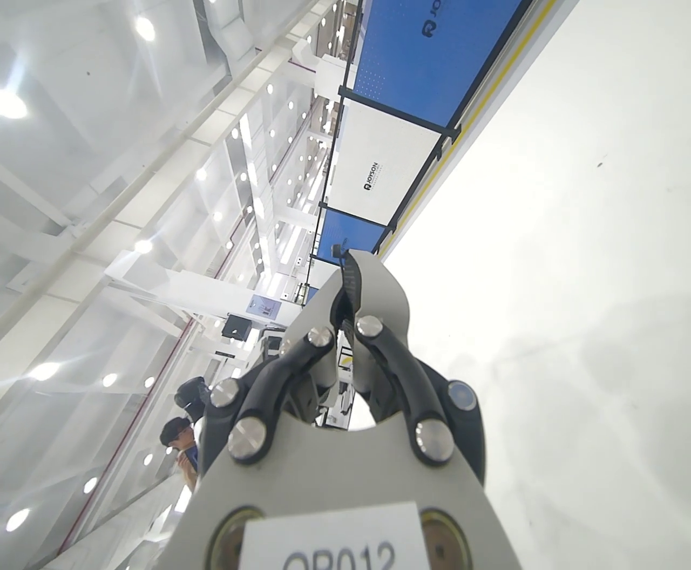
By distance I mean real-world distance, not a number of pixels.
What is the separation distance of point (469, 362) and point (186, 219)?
7.546 meters

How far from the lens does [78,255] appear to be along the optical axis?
487.1cm

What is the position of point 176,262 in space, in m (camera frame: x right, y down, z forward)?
(-4.477, -0.255, 6.230)

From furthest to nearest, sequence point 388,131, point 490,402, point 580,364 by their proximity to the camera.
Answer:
point 388,131, point 490,402, point 580,364

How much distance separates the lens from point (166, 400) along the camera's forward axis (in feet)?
21.372

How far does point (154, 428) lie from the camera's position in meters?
6.345

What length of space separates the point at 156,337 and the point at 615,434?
27.159 ft

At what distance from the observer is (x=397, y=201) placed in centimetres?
293.1

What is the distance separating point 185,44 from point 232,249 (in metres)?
4.943

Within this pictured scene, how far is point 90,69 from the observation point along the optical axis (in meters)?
4.263

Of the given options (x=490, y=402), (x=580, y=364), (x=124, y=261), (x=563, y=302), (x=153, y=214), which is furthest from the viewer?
(x=153, y=214)

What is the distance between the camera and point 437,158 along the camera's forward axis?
93.26 inches

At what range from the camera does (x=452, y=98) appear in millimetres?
1971

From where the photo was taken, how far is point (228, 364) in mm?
6999

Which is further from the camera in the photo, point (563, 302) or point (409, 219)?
point (409, 219)

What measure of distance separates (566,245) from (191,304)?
6251mm

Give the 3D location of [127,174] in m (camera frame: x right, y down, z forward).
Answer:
(-4.994, -2.210, 5.387)

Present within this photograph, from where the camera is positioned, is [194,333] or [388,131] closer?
[388,131]

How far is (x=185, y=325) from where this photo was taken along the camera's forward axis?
6.904 metres

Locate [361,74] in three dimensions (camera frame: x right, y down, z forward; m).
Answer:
(0.106, -1.599, 1.954)

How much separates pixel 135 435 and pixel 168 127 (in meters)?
7.583

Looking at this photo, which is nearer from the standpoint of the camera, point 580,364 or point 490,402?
point 580,364

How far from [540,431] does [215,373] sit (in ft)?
27.703
